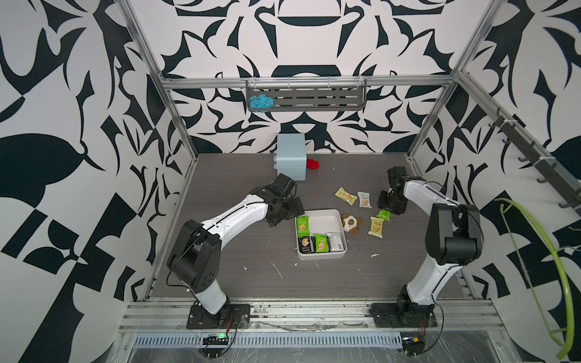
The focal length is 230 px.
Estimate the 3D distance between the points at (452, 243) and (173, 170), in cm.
110.2
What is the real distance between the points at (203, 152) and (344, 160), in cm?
76.7
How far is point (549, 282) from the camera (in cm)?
60.5
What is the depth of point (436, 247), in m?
0.518
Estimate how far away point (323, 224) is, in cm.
95.0
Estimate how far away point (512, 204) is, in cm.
68.2
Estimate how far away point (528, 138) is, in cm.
64.1
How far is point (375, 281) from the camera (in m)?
0.827
